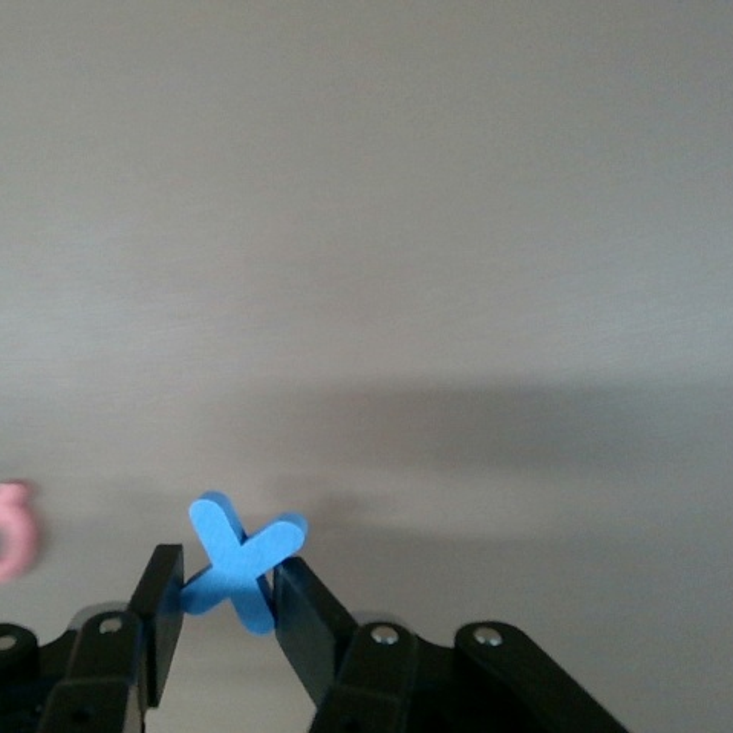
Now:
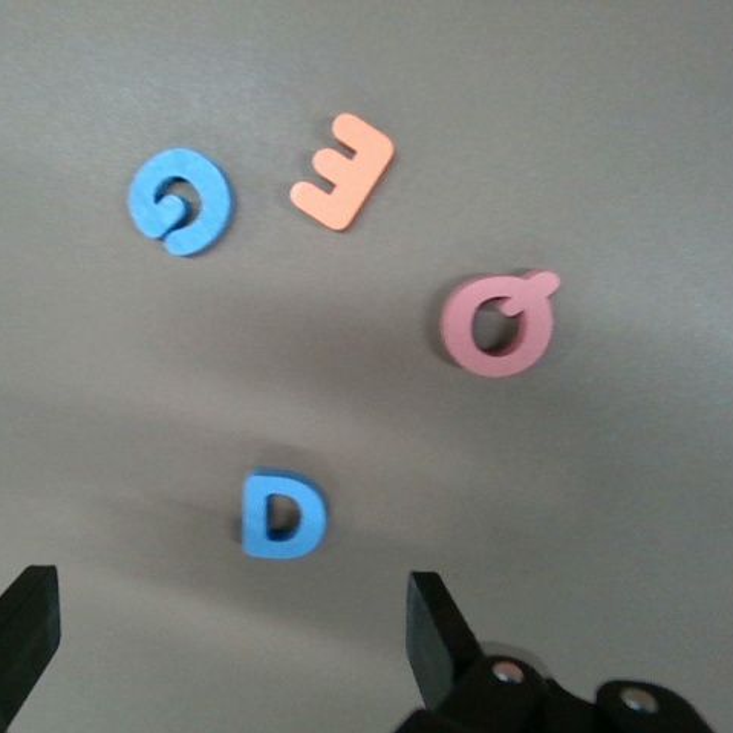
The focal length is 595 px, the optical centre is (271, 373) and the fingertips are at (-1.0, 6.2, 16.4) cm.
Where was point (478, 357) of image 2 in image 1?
out of view
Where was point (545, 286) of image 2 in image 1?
[14, 497]
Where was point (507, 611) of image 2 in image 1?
out of view
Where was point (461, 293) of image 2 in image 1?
out of view
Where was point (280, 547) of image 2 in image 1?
out of view
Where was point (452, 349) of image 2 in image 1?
out of view
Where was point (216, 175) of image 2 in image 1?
out of view
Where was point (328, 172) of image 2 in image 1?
out of view
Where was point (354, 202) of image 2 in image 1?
out of view
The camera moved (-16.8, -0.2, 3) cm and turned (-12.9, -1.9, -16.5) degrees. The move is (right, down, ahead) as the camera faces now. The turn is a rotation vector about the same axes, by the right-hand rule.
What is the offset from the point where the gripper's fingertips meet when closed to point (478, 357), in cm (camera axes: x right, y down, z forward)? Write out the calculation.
In image 1: out of view, so can't triangulate
Estimated depth ~ 18.8 cm
Right of the camera = (x - centre x) * depth / focal length = (478 - 271) * 18.8 / 595 = 6.5 cm
Down from the camera = (y - centre y) * depth / focal length = (357 - 373) * 18.8 / 595 = -0.5 cm
From the fingertips = (right, down, depth) - fingertips = (6.5, -0.5, 18.8) - (-1.0, 6.2, 16.4) = (7.5, -6.7, 2.4) cm
Would the fingertips close on that exact spot? no
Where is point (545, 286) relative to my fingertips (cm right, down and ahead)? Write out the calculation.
In image 1: (14, 497)
Lens distortion: small
Corrected for the turn = (14, 497) rotated by (12.9, 1.9, 16.5) degrees = (34, 289)
Shift in x = 34 - 545 = -511 px
Pixels from centre = 34 - 271 = -237 px
Depth = (focal length * move right - pixels from centre * move ahead) / shift = (595 * (-16.8) - (-237) * 3) / (-511) = (-9996 - (-711)) / (-511) = -9285 / (-511) = 18.2 cm
Right of the camera = (x - centre x) * depth / focal length = (545 - 271) * 18.2 / 595 = 8.4 cm
Down from the camera = (y - centre y) * depth / focal length = (286 - 373) * 18.2 / 595 = -2.7 cm
From the fingertips = (right, down, depth) - fingertips = (8.4, -2.7, 18.2) - (-1.0, 6.2, 16.4) = (9.4, -8.9, 1.8) cm
Would the fingertips close on that exact spot? no
